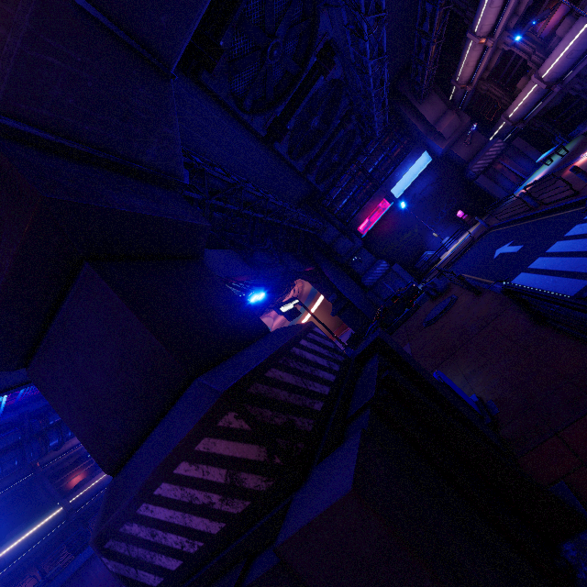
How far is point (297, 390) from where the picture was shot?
3.24m

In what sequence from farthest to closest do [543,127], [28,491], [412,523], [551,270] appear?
[28,491] > [543,127] > [551,270] > [412,523]

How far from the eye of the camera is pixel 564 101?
1855 centimetres

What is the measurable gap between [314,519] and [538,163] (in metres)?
29.8

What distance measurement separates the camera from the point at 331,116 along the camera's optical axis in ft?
59.0

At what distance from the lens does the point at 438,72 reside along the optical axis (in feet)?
82.1

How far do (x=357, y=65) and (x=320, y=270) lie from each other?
1922cm

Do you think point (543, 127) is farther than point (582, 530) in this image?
Yes

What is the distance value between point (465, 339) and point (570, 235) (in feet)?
15.8

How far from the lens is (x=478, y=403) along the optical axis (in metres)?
5.98

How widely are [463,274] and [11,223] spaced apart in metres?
18.5

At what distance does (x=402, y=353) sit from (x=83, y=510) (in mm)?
32040

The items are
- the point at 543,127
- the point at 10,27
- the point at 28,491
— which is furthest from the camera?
the point at 28,491

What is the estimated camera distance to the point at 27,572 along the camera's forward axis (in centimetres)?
2056

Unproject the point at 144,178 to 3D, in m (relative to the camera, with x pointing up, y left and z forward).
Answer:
(1.99, 2.58, 5.08)

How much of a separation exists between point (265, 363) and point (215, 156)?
1348 centimetres

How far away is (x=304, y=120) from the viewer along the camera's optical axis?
51.4 feet

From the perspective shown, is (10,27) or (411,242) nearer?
(10,27)

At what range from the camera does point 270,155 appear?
1745cm

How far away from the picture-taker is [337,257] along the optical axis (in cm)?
2847

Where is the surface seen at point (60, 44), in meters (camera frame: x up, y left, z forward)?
(2.60, 2.44, 3.06)

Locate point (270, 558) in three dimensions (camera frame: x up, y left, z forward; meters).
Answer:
(-1.96, 0.17, 2.18)

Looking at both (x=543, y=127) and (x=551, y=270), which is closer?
(x=551, y=270)
